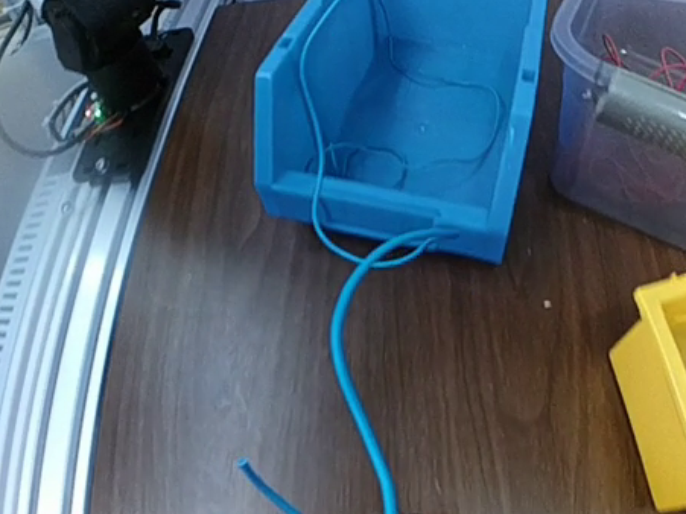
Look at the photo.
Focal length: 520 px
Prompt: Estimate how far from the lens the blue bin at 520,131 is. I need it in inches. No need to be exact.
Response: approximately 9 in

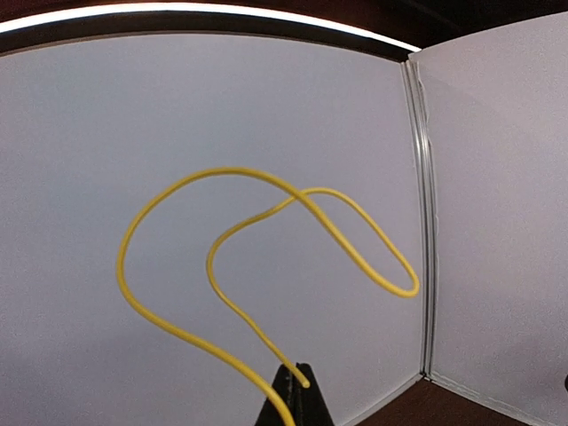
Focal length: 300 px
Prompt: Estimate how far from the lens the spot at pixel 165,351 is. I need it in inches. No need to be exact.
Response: approximately 18 in

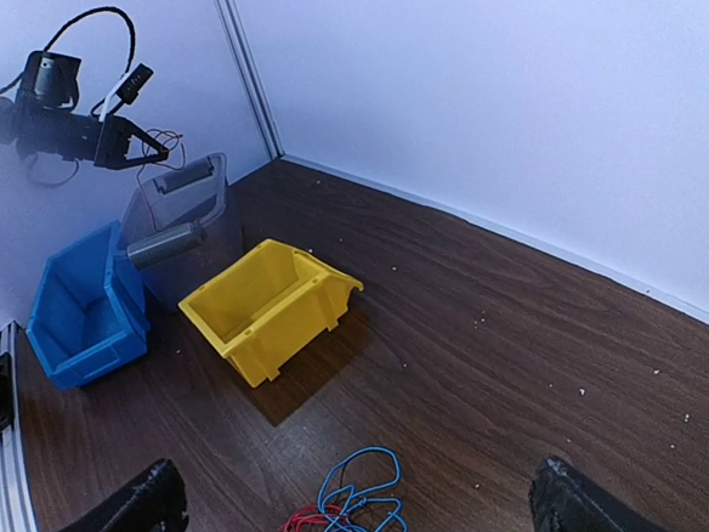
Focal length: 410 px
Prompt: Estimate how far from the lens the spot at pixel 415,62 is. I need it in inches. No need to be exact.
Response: approximately 20 in

